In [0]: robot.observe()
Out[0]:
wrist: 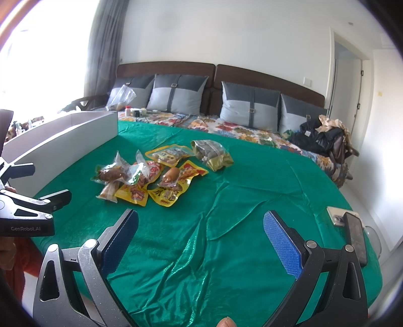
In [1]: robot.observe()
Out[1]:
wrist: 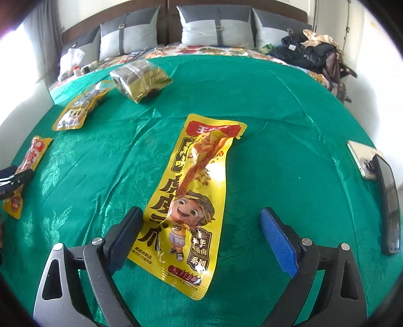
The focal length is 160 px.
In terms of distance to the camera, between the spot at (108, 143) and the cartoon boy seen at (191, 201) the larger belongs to the spot at (108, 143).
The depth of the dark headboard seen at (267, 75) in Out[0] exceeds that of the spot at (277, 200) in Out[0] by thirty-eight inches.
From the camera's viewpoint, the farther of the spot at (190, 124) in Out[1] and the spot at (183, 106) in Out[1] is the spot at (183, 106) in Out[1].
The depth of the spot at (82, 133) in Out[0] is fifteen inches.
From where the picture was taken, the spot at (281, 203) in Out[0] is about thirteen inches away.
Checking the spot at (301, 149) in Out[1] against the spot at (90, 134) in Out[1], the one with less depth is the spot at (301, 149) in Out[1].
